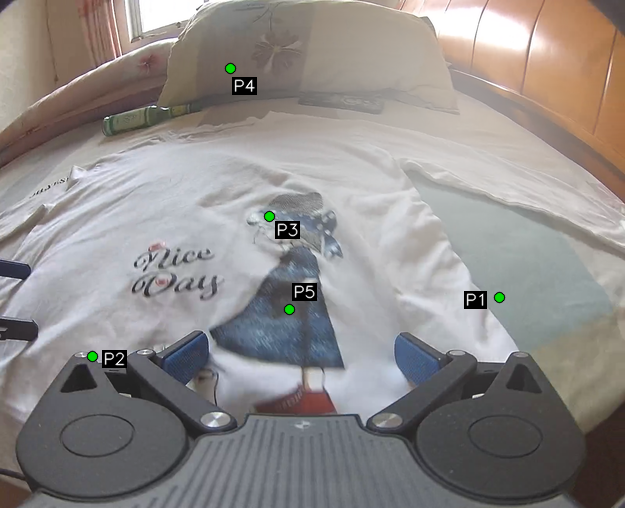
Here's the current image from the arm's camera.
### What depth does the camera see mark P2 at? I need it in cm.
7.8 cm.

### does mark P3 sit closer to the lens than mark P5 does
No.

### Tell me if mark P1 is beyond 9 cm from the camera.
Yes.

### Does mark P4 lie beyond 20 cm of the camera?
Yes.

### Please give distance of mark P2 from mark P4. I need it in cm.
62.5 cm.

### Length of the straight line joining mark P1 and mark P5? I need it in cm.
13.9 cm.

